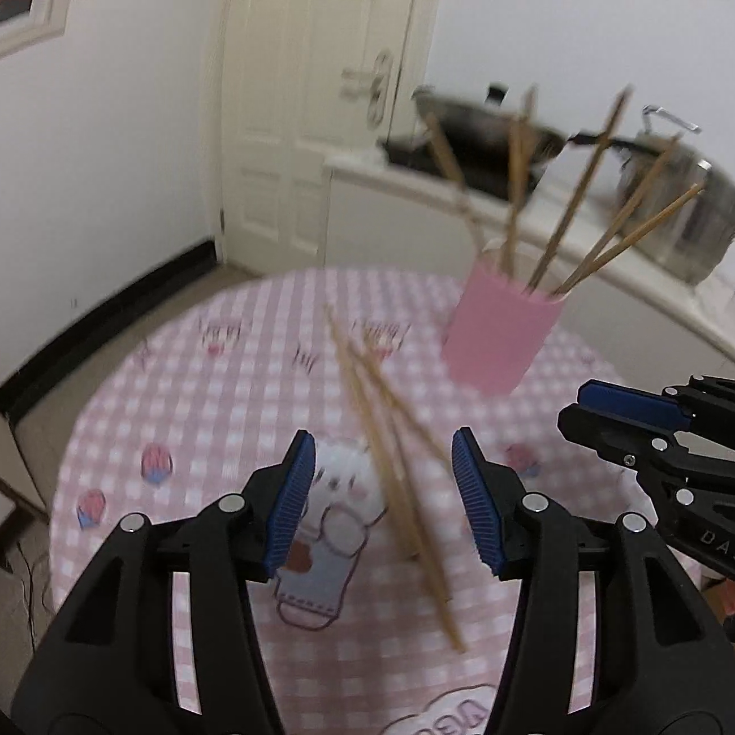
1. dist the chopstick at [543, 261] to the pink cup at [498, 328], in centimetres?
Approximately 6.5 centimetres.
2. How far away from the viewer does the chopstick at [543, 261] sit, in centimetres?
It's 20.4 centimetres away.
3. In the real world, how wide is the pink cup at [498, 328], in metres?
0.077 metres wide.
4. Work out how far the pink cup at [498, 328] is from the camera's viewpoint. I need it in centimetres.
Looks like 25.1 centimetres.
